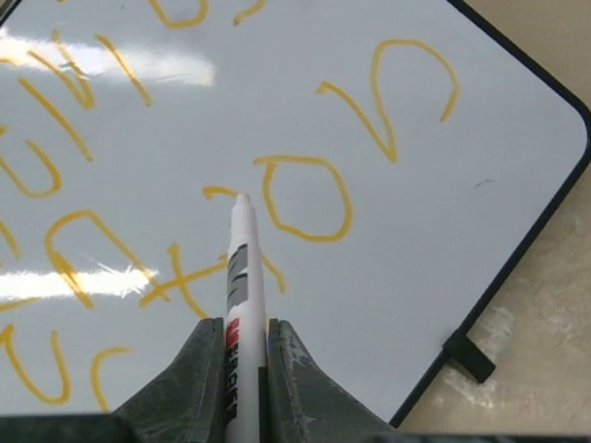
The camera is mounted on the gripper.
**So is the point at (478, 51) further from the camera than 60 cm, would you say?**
no

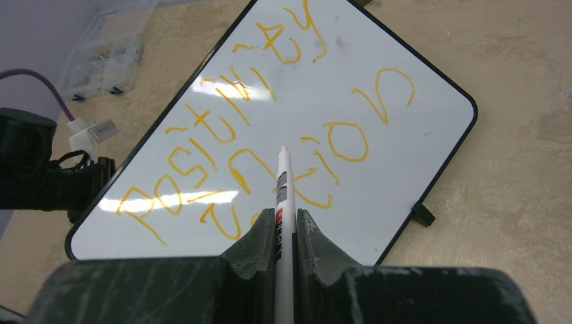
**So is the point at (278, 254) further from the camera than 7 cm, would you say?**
yes

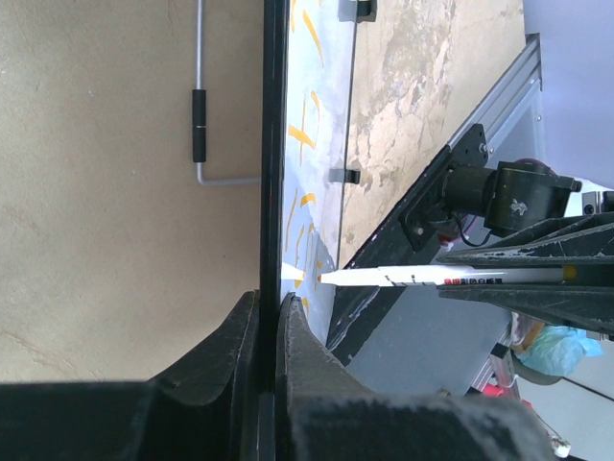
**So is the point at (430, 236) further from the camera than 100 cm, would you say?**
no

